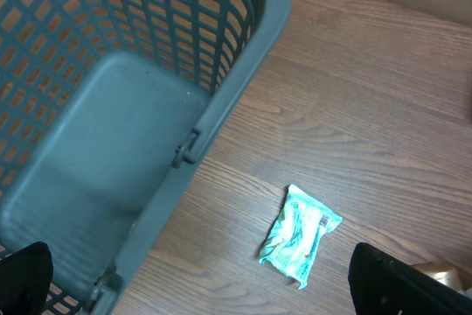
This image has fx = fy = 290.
lateral correction for the basket at 78,92 - left
depth of the basket at 78,92 - 46.6 cm
